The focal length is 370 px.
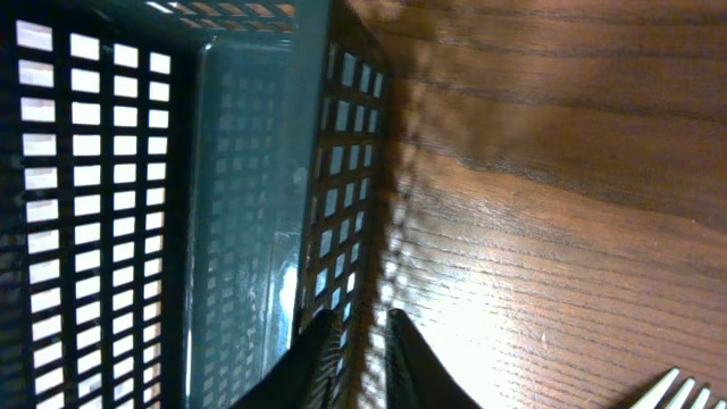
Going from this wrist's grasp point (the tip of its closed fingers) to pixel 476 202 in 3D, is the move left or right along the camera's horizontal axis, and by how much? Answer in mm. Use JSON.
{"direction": "right", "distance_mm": 45}

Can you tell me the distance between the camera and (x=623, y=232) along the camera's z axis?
12.5 cm

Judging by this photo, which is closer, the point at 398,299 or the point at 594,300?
the point at 594,300

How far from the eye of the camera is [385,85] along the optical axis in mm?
136

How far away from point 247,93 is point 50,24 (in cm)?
7.0

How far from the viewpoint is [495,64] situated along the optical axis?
0.133 metres

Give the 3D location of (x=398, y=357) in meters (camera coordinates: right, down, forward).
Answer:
(0.008, 0.033, 0.078)

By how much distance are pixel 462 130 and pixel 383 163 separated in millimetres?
34

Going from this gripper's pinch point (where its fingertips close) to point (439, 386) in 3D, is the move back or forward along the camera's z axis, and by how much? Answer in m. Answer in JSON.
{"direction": "back", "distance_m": 0.034}

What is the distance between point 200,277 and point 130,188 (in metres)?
0.060

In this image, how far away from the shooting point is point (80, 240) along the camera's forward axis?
0.487 ft

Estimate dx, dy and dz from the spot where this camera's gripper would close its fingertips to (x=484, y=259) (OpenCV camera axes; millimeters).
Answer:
(49, -13, 50)

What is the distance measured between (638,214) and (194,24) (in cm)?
18.3

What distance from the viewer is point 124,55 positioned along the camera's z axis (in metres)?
0.146

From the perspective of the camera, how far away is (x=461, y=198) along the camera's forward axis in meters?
0.144

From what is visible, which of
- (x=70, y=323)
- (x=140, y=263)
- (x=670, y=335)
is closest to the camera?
(x=670, y=335)

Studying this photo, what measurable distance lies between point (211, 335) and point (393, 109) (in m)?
0.153

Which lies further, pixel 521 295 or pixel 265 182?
pixel 265 182

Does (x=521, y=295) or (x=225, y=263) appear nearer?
(x=521, y=295)

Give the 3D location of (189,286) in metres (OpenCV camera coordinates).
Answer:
(-0.093, 0.046, 0.199)

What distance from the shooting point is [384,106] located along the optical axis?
139 millimetres

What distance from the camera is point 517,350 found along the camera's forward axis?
0.474 ft

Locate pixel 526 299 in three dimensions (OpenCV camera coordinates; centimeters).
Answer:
(6.4, 3.7, 14.1)

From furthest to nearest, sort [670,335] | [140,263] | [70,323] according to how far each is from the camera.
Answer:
[140,263] → [70,323] → [670,335]

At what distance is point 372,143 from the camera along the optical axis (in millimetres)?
132

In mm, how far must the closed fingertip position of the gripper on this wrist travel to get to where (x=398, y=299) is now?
69

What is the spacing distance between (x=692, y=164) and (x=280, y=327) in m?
0.175
